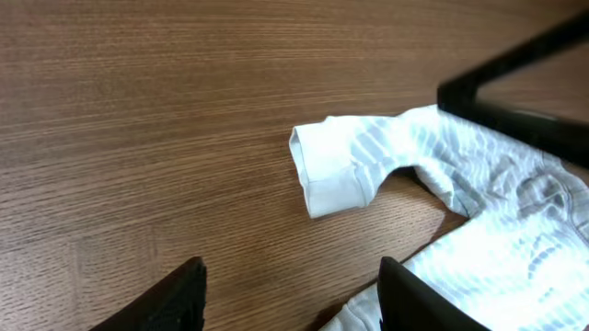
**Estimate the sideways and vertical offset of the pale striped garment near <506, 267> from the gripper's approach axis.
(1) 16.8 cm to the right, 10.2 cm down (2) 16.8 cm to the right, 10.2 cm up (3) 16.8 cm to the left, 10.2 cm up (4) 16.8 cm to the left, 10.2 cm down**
(1) 16.8 cm to the right, 10.2 cm down

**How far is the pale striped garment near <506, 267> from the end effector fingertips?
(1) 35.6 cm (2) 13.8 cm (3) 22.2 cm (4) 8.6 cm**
(3) 22.2 cm

